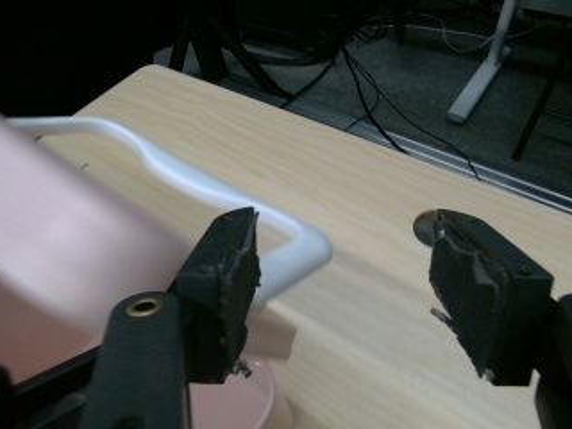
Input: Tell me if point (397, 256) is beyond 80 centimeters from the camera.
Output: no
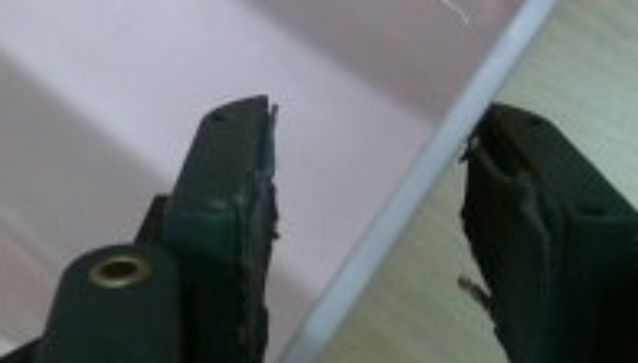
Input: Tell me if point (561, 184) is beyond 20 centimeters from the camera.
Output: no
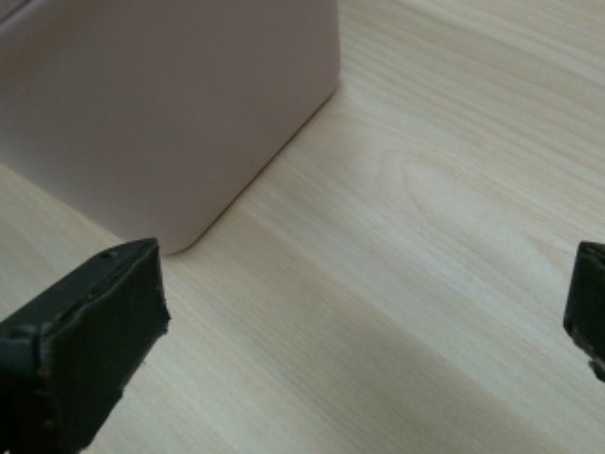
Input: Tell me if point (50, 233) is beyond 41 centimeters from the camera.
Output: no
